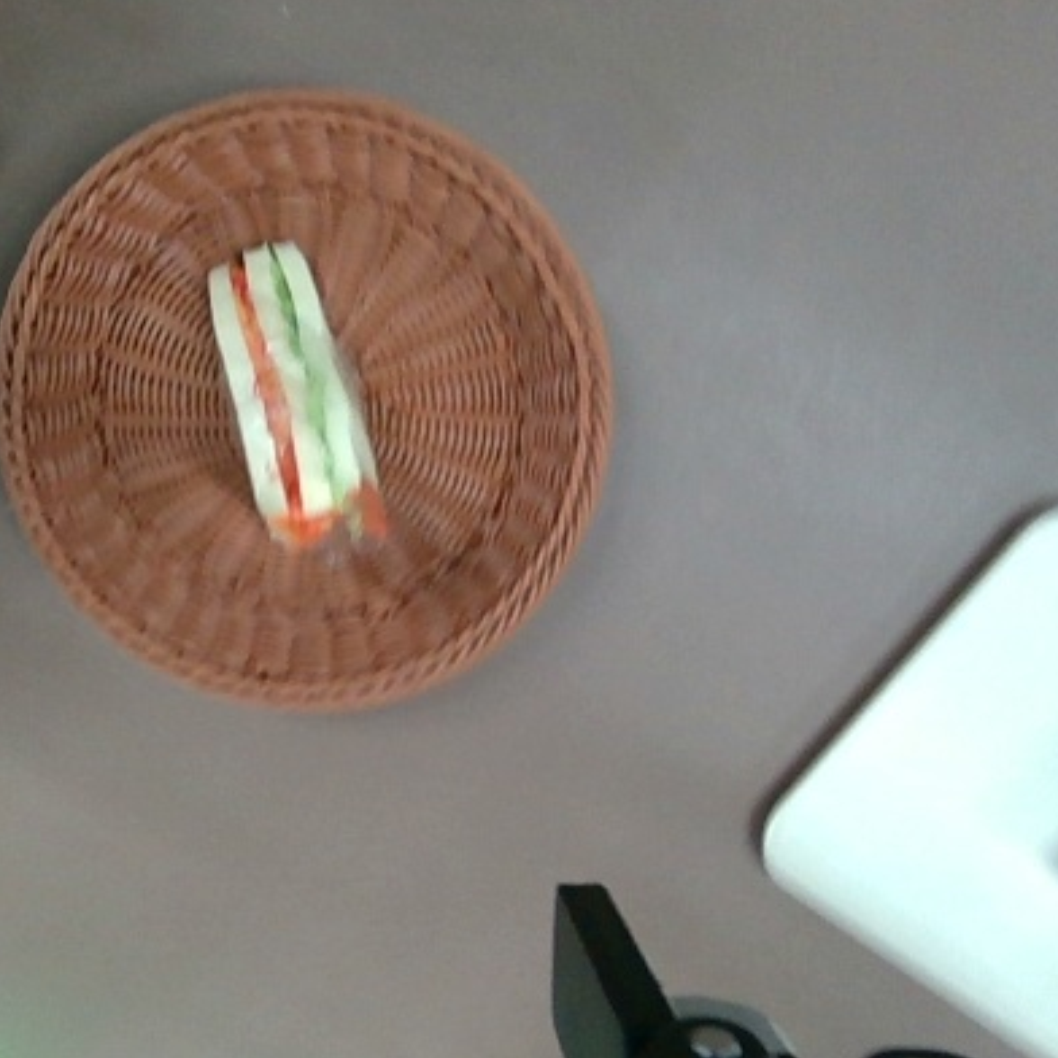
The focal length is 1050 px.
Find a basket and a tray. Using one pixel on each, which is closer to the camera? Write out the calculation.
Basket: pixel (103, 560), depth ≈ 53.9 cm
Tray: pixel (983, 762), depth ≈ 59.5 cm
Compare the depths: 53.9 < 59.5
Answer: basket
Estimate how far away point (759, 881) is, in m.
0.621
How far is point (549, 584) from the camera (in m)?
0.516
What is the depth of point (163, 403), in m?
0.539
